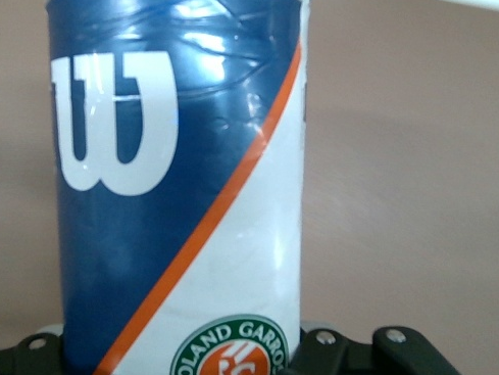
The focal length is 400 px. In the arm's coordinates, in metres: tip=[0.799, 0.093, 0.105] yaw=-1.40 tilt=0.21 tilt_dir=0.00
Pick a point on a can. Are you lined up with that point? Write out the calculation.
Can: pixel (179, 39)
Spot straight below the gripper: (190, 296)
Gap right in the picture ≈ 0.000 m
Gap up in the picture ≈ 0.076 m
Picture right, in the arm's axes = (cos(yaw), sin(yaw)) = (cos(-1.40), sin(-1.40)) = (0.170, -0.985)
Picture up, in the arm's axes = (-sin(yaw), cos(yaw)) = (0.985, 0.170)
Move = gap right × picture right + gap up × picture up = 0.000 × (0.170, -0.985) + 0.076 × (0.985, 0.170) = (0.075, 0.013) m
New position = tip + move = (0.799, 0.093) + (0.075, 0.013) = (0.874, 0.106) m
Distance to move = √(0.075² + 0.013²) = 0.076 m
Lined up (within 0.02 m)? 0.076 ≥ 0.02, so no
